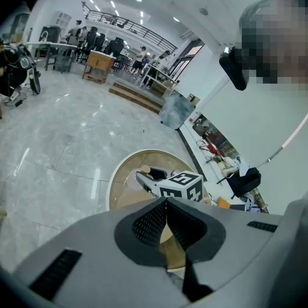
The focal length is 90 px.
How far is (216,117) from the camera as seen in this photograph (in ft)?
5.08

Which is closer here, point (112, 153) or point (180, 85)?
point (112, 153)

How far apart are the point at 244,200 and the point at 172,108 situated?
209.9cm

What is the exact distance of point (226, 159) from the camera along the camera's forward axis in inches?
42.54

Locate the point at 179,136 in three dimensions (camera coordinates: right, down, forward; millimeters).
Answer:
(614, -443, 2169)

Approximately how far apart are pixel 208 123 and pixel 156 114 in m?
1.34

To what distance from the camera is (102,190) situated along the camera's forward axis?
0.64 meters

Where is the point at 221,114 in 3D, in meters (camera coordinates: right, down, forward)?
(1.355, -0.822, 1.460)

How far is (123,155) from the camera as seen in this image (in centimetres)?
96.3

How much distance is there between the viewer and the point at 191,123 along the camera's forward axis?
2.00 meters

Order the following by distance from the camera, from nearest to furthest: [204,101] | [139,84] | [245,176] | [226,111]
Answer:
[245,176], [226,111], [204,101], [139,84]

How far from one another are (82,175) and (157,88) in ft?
13.13

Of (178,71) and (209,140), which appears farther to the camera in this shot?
(178,71)

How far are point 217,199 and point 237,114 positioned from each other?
1529 millimetres

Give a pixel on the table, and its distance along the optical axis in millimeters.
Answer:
[121, 180], 363 millimeters

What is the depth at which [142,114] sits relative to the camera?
6.124 feet

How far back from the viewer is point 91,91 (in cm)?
144.0

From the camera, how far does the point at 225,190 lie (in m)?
0.93
